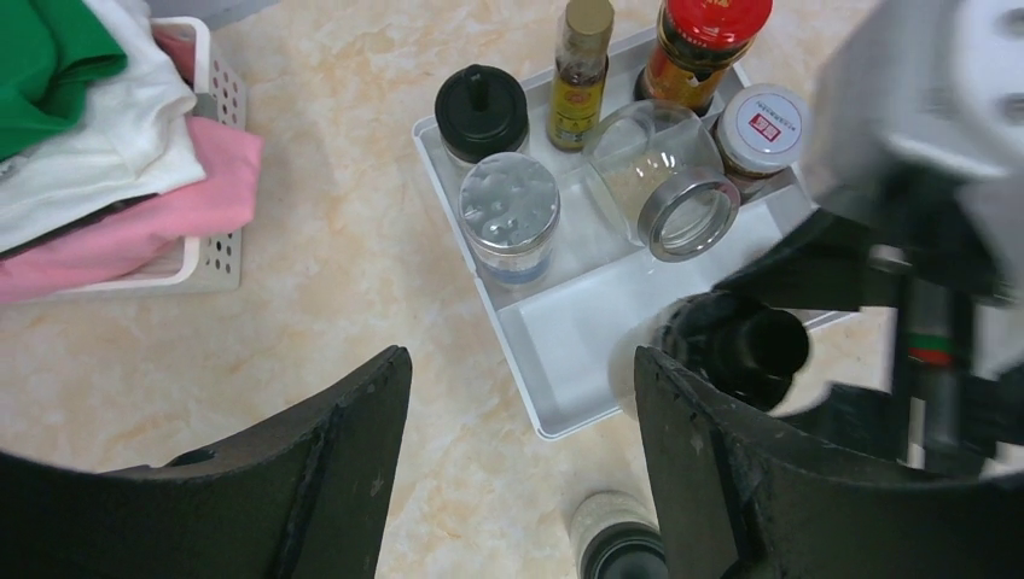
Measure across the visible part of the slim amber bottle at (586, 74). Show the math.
True size: about 3.4 cm
Edge pixels: (556, 71), (605, 77)
Size in pixels = sqrt((605 - 556)^2 + (77 - 71)^2) = 49 px
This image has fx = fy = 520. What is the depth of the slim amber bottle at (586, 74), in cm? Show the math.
Depth = focal length * true size / size in pixels = 520 * 3.4 / 49 = 36.1 cm
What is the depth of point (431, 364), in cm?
43.2
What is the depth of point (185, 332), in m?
0.44
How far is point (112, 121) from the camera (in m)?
0.34
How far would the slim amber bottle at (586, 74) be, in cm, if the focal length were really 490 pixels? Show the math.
Depth = focal length * true size / size in pixels = 490 * 3.4 / 49 = 34.0 cm
